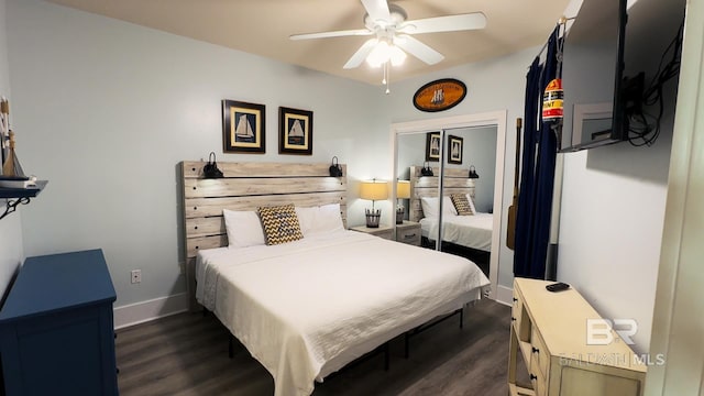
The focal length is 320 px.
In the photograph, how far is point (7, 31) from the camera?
87.0 inches

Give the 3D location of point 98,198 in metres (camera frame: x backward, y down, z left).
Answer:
(-2.60, 0.00, 2.05)

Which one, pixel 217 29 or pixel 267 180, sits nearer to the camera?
pixel 217 29

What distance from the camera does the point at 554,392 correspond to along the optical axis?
3.83ft

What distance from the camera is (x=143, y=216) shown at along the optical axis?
2820 mm

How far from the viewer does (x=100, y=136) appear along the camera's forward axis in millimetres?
2574

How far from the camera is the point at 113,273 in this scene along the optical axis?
8.90ft

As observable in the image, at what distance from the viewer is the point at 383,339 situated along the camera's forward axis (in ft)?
6.33

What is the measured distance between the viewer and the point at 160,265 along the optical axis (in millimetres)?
2936

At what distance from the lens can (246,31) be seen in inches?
108

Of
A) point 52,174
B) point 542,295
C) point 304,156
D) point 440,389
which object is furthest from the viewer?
point 304,156

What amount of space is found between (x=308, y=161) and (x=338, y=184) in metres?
0.48

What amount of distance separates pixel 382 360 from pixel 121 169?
102 inches

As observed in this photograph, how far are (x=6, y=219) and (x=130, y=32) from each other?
1.70m

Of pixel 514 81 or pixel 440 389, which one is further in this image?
pixel 514 81

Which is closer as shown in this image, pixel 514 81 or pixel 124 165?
pixel 124 165

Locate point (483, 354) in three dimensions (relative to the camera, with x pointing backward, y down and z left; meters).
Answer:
(-2.43, 1.18, -0.99)

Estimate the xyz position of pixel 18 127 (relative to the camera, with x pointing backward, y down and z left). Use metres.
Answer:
(-2.27, -0.50, 2.36)

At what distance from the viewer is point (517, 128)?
3068mm

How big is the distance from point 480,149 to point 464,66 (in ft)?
3.09

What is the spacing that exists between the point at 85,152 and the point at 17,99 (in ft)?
1.63

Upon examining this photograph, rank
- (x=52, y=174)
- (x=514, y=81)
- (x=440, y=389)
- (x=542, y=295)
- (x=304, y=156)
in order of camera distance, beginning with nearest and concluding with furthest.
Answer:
(x=542, y=295) → (x=440, y=389) → (x=52, y=174) → (x=514, y=81) → (x=304, y=156)

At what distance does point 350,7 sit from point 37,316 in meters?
2.49
